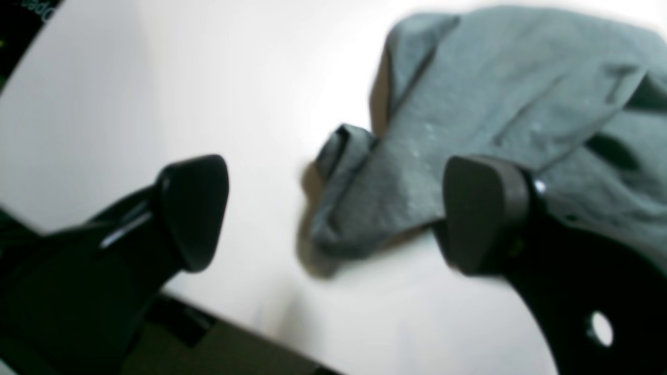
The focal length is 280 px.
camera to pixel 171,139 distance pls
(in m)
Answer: 0.195 m from the camera.
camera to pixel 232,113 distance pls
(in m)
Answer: 0.204 m from the camera.
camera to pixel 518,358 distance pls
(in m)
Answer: 0.210 m from the camera.
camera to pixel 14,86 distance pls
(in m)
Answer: 0.180 m from the camera.
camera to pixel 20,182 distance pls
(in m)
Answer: 0.175 m from the camera.
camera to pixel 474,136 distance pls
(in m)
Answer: 0.217 m from the camera.
